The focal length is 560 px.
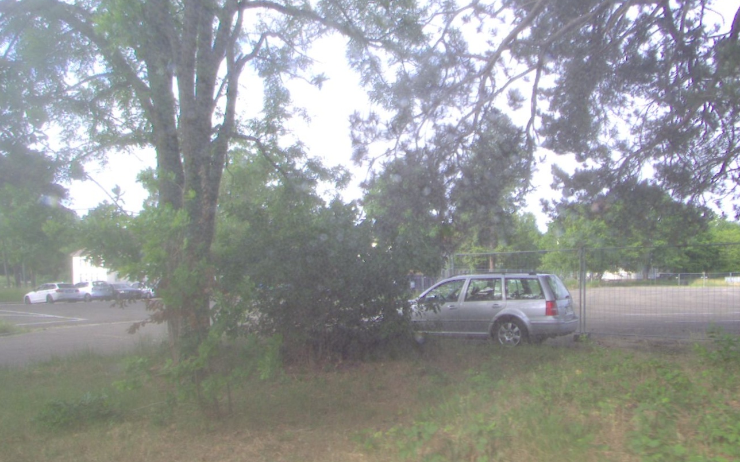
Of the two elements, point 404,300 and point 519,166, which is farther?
point 519,166

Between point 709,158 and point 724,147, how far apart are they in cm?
41

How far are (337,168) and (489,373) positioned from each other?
5701 millimetres

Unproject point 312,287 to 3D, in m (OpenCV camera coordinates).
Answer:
(-0.78, 0.75, 7.73)

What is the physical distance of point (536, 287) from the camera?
10.2 m

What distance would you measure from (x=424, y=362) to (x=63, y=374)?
16.2 feet

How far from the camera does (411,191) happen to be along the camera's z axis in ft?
28.4

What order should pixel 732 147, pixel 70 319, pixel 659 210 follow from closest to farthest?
pixel 732 147 < pixel 659 210 < pixel 70 319

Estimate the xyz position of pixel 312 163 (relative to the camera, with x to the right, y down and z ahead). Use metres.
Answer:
(-0.95, -1.08, 9.73)

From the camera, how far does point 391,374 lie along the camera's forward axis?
24.2ft

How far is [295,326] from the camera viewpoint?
7.79m

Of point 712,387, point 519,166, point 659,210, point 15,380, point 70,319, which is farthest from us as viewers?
point 70,319

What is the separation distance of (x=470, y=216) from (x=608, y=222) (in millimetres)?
3885

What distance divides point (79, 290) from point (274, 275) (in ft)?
128

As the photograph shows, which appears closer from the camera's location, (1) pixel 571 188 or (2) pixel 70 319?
(1) pixel 571 188

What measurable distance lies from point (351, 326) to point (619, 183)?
630cm

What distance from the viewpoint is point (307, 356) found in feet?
27.8

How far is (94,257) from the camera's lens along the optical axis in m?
4.72

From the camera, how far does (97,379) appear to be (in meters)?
7.41

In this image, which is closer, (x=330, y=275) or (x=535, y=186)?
(x=330, y=275)

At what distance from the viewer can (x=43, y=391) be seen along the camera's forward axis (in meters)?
6.22

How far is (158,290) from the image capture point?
506cm

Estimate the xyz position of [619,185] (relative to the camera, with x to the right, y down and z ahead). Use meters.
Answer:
(4.97, -0.87, 11.07)
